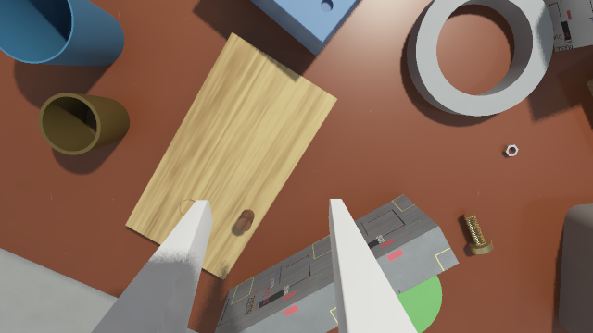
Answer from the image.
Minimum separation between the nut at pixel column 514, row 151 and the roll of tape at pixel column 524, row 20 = 3.6 cm
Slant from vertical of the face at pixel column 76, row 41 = 3°
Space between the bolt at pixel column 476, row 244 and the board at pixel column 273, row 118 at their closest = 15.5 cm
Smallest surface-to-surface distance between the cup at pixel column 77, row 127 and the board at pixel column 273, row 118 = 4.0 cm
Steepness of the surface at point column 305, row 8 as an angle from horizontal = 0°
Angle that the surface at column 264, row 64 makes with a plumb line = 90°
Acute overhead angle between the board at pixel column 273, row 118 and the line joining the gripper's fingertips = 58°
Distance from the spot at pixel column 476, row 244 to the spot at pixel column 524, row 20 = 19.3 cm
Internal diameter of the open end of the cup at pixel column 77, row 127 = 4.0 cm
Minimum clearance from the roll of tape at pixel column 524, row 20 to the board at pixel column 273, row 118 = 6.7 cm
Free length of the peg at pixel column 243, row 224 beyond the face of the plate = 2.4 cm
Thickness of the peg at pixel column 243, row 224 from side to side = 1.2 cm
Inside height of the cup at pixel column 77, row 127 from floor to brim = 5.1 cm
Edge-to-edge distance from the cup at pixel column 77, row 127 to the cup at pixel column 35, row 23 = 2.0 cm
